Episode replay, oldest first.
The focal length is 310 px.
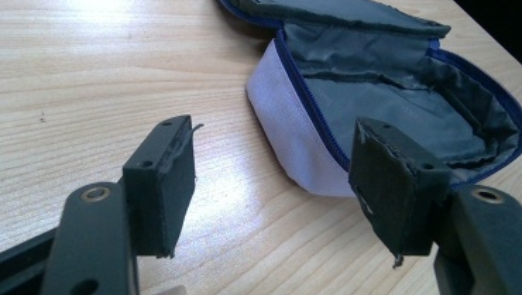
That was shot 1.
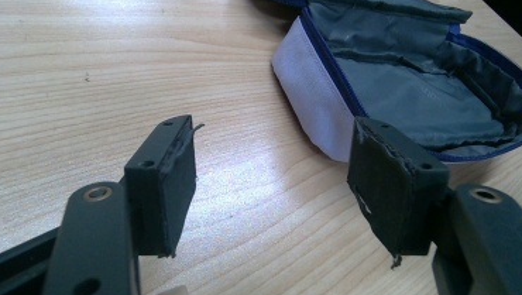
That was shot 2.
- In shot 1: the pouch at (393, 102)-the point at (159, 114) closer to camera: point at (159, 114)
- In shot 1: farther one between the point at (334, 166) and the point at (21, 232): point at (334, 166)
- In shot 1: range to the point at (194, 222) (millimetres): 148
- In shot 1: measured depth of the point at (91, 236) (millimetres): 61
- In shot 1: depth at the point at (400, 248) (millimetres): 81
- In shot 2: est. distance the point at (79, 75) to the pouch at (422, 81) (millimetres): 261
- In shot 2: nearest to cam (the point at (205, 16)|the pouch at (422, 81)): point at (205, 16)
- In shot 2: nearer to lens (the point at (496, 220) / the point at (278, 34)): point at (496, 220)
